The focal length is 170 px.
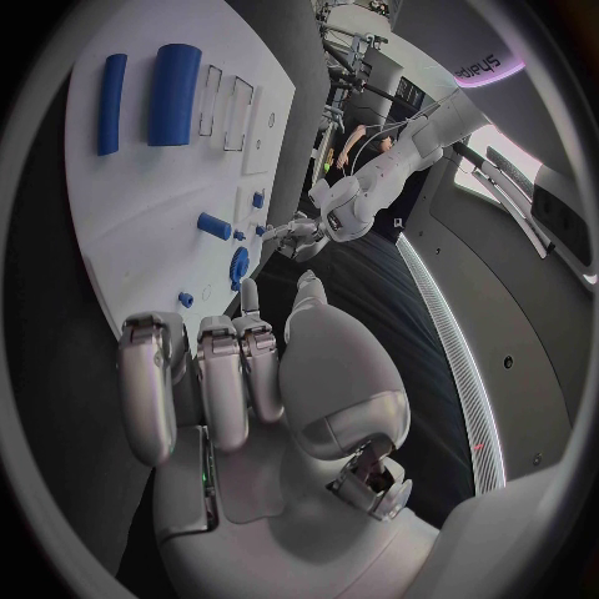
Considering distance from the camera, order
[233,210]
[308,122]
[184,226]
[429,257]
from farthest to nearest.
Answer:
[429,257]
[308,122]
[233,210]
[184,226]

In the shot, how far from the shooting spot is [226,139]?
147 millimetres

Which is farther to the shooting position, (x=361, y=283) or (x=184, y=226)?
(x=361, y=283)

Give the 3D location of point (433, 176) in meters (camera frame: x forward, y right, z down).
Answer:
(2.107, 2.504, -1.766)

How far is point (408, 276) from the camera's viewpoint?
2091mm

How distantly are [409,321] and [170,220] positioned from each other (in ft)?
5.53

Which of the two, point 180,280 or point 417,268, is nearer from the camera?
point 180,280

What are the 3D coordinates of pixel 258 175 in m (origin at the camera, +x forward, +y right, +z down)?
(0.259, -0.062, -0.172)

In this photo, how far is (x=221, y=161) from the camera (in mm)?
158

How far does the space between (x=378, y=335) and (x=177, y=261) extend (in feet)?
3.79

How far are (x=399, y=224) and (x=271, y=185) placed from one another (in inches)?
132.01

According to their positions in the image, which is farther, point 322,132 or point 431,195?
point 431,195

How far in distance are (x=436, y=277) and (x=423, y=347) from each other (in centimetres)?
102.4

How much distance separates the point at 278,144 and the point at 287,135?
0.241 ft

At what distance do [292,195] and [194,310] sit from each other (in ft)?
1.63

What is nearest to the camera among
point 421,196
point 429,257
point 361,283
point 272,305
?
point 272,305

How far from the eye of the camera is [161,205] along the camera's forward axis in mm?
105

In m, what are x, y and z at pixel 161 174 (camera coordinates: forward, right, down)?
(0.094, -0.105, -0.079)

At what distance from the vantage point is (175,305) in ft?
0.51

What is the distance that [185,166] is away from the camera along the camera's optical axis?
4.49 inches

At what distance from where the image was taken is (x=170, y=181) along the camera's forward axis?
10.5 cm

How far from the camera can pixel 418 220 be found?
7.786 feet

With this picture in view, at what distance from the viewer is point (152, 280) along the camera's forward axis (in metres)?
0.11
